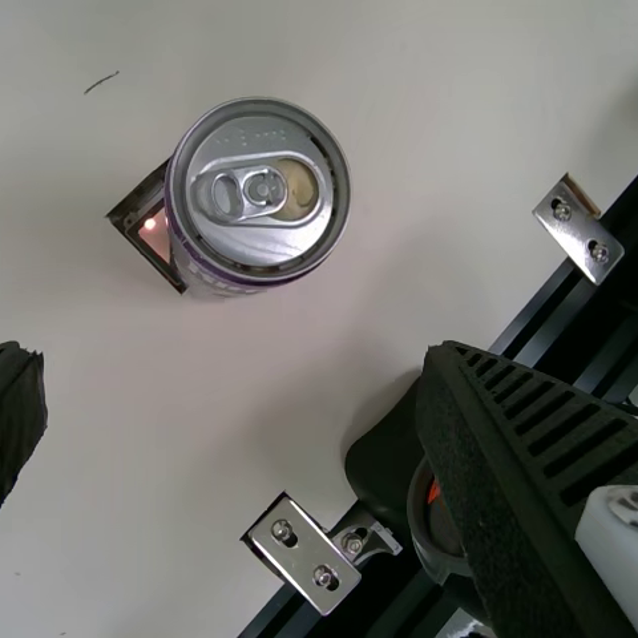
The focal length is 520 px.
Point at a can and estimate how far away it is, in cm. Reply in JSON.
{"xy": [257, 185], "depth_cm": 15.3}
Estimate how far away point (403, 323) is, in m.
0.323
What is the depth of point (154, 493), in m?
0.294
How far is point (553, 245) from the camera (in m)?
0.345
